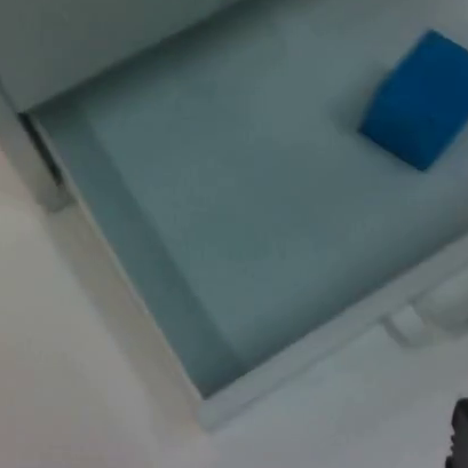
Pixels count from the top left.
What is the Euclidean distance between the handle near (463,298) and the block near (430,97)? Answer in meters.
0.112 m
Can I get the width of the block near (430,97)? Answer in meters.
0.049 m
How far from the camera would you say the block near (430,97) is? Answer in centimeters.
38.6 cm
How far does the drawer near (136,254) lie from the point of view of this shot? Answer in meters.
0.403 m
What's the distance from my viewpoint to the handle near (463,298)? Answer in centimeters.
39.1 cm
